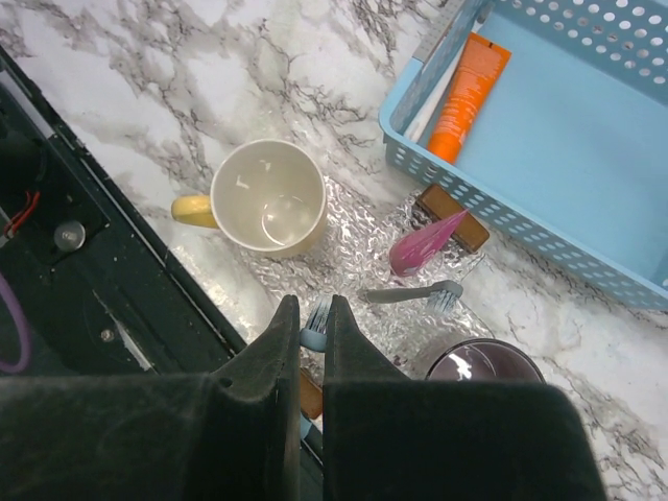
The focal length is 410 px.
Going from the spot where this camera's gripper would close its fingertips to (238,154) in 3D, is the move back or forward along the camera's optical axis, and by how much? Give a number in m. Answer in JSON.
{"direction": "forward", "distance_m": 0.142}

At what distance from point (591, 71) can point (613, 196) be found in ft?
0.417

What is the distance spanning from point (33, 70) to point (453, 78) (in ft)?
1.394

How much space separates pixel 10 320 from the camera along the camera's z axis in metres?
0.378

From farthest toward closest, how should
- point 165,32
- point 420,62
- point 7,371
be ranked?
point 165,32, point 7,371, point 420,62

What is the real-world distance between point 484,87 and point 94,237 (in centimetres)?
39.7

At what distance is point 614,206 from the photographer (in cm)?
38.1

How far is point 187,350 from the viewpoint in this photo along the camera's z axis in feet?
1.236

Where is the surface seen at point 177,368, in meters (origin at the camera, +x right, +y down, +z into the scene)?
(-0.146, 0.106, 0.374)

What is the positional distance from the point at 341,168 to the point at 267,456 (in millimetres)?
351

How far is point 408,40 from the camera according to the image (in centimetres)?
40.8

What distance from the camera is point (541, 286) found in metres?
0.377

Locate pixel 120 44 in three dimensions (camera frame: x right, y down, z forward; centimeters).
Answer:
(-22.3, -21.5, 41.5)

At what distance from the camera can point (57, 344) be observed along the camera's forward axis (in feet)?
1.232

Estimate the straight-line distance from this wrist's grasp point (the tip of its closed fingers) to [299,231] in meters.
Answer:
0.233

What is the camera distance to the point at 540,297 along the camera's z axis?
37.5cm

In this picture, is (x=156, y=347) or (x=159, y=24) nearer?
(x=156, y=347)

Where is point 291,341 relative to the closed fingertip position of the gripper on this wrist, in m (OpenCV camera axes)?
(-0.005, 0.002, -0.048)

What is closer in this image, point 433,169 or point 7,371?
point 433,169

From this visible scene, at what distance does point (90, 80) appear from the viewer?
411mm

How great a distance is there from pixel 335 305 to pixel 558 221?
0.328 meters

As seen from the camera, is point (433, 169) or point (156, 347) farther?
point (156, 347)

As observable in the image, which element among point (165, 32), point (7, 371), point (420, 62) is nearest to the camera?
point (420, 62)

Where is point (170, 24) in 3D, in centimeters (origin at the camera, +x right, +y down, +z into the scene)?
(-17.2, -23.6, 41.7)

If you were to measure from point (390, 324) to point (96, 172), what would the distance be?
0.321 m

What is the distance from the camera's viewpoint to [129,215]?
0.394 metres

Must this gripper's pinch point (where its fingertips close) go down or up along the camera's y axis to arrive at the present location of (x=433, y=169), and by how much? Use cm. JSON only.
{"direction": "up", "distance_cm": 8.9}
